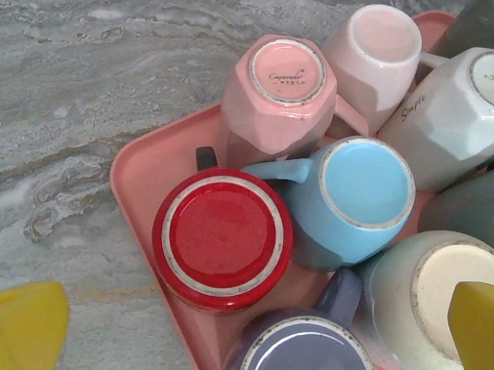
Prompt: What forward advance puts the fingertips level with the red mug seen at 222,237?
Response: 4.3 inches.

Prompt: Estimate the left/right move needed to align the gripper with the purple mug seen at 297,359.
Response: 0.8 inches right.

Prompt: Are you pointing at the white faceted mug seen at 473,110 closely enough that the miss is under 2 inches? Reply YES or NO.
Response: NO.

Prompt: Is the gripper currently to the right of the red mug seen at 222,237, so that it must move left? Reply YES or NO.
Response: YES.

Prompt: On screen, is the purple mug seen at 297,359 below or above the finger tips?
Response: Below.

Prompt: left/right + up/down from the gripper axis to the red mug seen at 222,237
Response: 0.8 inches left / 2.5 inches down.

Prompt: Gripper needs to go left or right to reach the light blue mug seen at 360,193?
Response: Right.

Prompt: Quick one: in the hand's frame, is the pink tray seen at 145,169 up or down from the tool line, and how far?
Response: 2.8 inches down.

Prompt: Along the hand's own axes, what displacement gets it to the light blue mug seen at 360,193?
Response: 2.3 inches right / 1.6 inches down / 4.7 inches forward.

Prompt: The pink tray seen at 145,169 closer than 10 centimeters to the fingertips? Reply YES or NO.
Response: NO.

